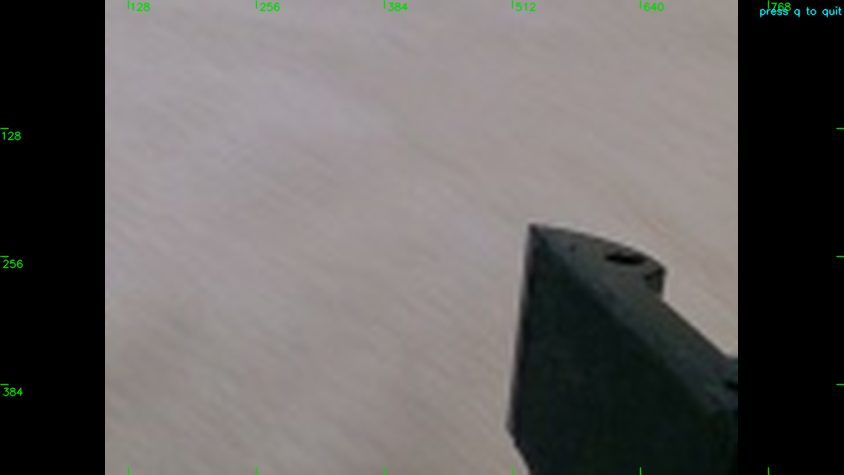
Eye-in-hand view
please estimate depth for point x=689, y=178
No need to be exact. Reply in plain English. The distance between the lens and point x=689, y=178 is 0.21 m.
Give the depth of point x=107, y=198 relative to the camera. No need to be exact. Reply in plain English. In camera coordinates, point x=107, y=198 has a depth of 0.20 m.
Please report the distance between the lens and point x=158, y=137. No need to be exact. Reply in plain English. Relative to the camera, point x=158, y=137 sits at a depth of 0.21 m.
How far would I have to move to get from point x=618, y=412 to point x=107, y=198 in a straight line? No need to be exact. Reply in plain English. Straight-line distance, point x=618, y=412 to point x=107, y=198: 0.13 m.
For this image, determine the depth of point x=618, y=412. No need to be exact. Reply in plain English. From the viewpoint of this photo, point x=618, y=412 is 0.09 m away.
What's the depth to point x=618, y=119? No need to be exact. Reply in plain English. Relative to the camera, point x=618, y=119 sits at a depth of 0.22 m.
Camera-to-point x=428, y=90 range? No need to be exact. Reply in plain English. The distance between the camera and point x=428, y=90 comes out to 0.22 m.
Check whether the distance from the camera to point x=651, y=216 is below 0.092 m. no
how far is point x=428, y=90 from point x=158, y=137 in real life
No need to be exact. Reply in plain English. A straight line from point x=158, y=137 to point x=428, y=90 would be 0.06 m long.
